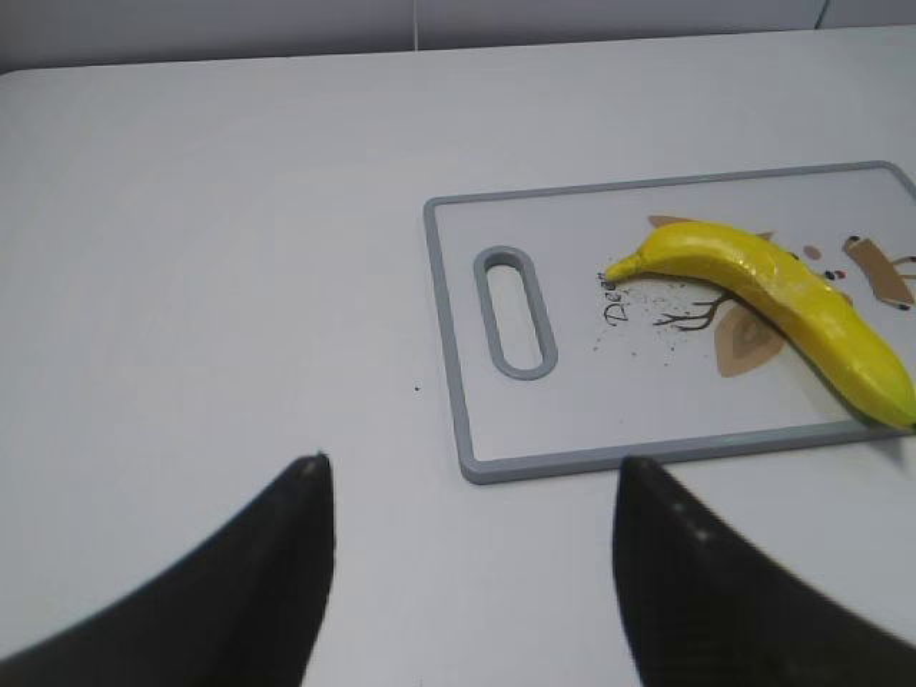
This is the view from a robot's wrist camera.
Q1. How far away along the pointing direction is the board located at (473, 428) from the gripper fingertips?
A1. 24.1 centimeters ahead.

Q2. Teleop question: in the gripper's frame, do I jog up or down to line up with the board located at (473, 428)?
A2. You'd move down.

